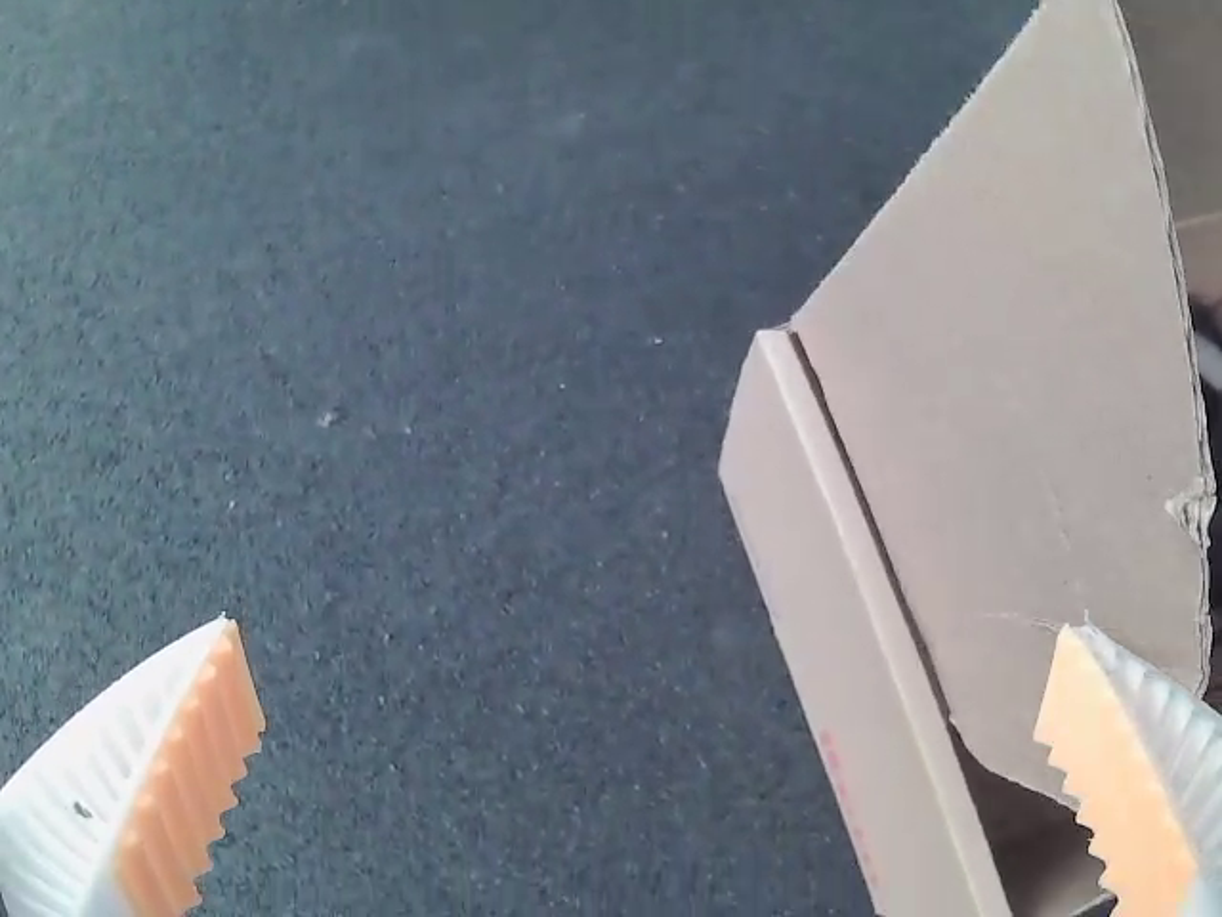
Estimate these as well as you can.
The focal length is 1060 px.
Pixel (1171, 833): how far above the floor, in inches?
7.0 in
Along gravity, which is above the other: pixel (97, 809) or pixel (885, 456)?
pixel (97, 809)
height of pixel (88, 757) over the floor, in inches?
6.6 in
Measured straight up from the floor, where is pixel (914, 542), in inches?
4.0 in
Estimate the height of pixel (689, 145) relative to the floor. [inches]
0.0 in
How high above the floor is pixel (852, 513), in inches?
3.5 in
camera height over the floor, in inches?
10.6 in
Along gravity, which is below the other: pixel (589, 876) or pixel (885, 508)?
pixel (589, 876)
